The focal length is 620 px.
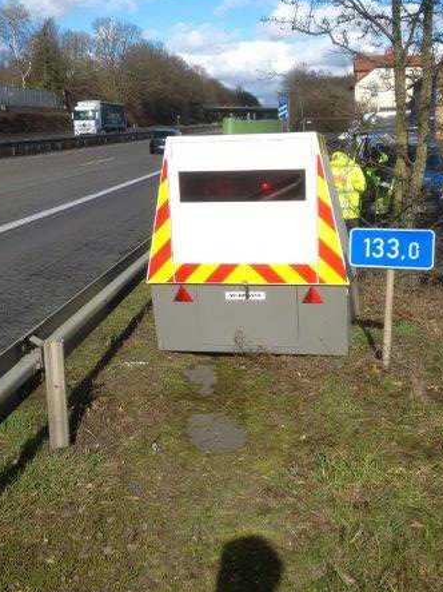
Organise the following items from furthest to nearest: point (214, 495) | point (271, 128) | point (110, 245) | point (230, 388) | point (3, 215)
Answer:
point (3, 215) > point (110, 245) > point (271, 128) > point (230, 388) > point (214, 495)

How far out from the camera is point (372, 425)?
4390mm

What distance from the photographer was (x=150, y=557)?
3.18 meters

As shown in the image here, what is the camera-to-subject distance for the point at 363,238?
5.25 meters

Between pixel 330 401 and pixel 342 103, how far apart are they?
18.6ft

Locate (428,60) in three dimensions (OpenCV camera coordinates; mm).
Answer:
(2841, -3216, 8307)

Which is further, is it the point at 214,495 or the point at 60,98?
the point at 60,98

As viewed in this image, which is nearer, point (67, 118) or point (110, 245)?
point (110, 245)

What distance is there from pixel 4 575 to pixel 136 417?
166 cm

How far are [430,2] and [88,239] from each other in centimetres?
676

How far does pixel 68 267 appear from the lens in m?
9.14

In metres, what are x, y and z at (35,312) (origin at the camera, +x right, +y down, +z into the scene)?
(-2.08, 0.17, 7.02)

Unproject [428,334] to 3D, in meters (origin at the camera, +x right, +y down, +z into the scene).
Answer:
(2.07, 0.38, 6.20)

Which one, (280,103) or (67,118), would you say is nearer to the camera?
(280,103)

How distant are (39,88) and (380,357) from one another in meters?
74.3

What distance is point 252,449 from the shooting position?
13.6 ft

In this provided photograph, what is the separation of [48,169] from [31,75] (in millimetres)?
59170

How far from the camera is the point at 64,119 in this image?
226ft

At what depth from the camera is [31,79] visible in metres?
78.1

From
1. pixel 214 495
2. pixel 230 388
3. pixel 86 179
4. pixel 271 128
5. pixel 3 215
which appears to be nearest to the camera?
pixel 214 495

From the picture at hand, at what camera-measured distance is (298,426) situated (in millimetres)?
4406

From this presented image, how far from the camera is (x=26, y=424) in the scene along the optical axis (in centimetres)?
454

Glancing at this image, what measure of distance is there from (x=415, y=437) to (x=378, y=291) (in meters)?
3.87
